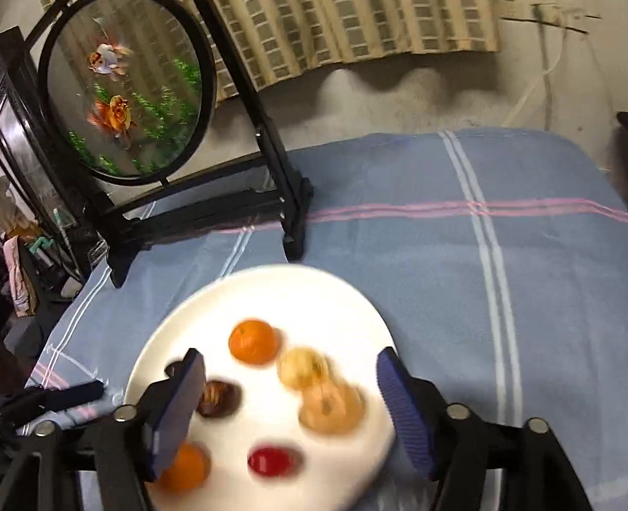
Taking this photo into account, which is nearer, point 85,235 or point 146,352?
point 146,352

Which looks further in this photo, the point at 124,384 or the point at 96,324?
the point at 96,324

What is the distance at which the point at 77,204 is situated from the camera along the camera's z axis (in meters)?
1.19

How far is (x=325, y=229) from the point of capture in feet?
1.20

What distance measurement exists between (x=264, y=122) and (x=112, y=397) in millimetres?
373

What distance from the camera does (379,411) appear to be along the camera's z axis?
182mm

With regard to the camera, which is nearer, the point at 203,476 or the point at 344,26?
the point at 203,476

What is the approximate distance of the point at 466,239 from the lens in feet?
0.90

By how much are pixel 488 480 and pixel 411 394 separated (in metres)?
0.14

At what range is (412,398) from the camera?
8.4 centimetres

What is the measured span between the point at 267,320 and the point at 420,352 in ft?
0.48

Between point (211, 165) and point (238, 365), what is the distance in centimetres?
103.6

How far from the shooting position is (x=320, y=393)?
0.629ft

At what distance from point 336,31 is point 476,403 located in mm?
865

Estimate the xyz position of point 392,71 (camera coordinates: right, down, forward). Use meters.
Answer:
(0.246, -0.558, 0.769)

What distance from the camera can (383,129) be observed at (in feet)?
3.03

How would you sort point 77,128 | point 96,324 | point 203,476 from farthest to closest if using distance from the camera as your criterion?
point 96,324
point 77,128
point 203,476

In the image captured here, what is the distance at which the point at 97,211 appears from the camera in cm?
42.0

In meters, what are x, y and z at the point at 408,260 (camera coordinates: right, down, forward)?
(0.092, 0.004, 0.284)

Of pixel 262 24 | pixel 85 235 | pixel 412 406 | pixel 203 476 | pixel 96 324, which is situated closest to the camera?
pixel 412 406

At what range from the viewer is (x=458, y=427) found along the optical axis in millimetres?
68

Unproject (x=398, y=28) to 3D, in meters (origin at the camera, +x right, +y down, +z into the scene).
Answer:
(0.239, -0.616, 0.619)

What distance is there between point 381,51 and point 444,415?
0.85 meters
